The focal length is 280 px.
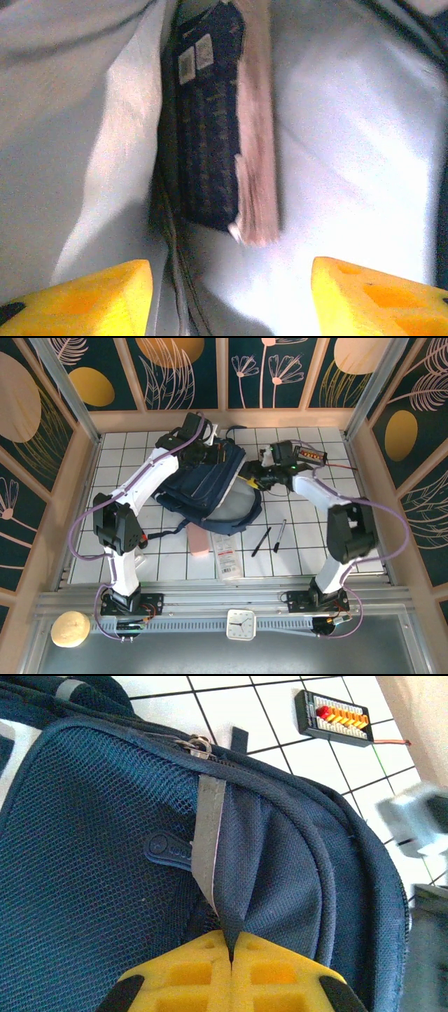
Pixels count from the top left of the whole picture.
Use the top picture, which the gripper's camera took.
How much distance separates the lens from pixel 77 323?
57mm

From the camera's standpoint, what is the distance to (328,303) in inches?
3.11

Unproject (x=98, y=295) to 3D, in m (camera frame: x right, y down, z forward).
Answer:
(-0.031, 0.031, 0.069)

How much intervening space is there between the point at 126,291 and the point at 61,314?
0.051ft

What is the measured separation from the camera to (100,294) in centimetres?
6.9

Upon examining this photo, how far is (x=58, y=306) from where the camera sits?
6.7 centimetres

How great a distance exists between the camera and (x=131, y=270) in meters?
0.08

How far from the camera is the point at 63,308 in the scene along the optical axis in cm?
6.7

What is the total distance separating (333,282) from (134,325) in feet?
0.19

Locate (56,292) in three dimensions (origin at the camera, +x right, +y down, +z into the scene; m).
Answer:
(-0.043, 0.031, 0.070)

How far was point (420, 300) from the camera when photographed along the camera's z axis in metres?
0.06

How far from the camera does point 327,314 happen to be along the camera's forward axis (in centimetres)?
8.0

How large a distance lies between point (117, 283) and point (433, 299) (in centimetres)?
7.7

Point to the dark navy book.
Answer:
[210,118]
